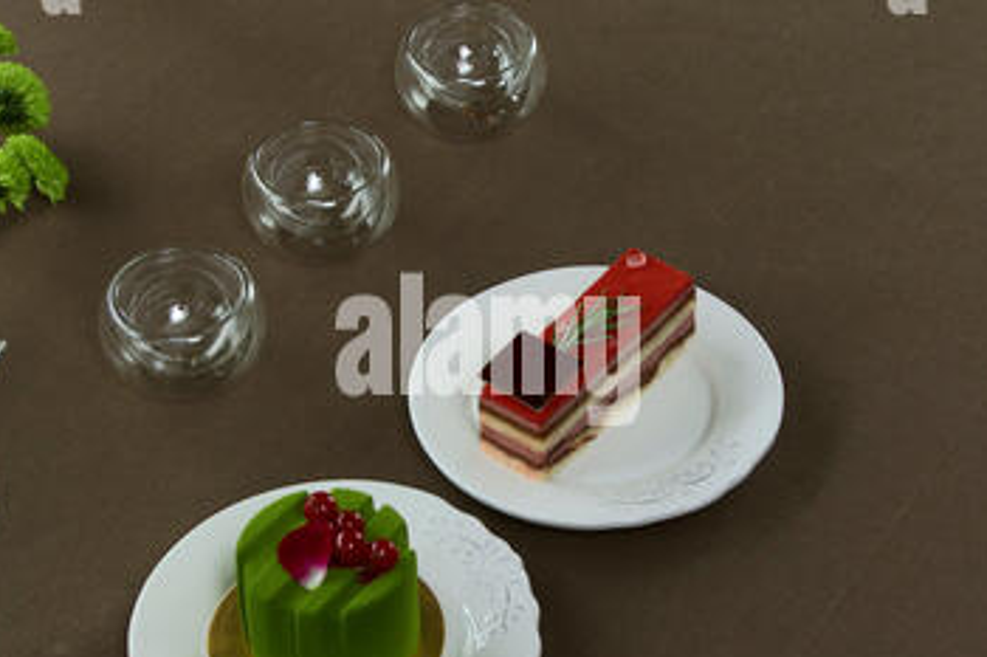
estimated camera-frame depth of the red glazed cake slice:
4.3 feet.
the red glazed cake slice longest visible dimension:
0.4 feet.
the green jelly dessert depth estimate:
3.9 feet.
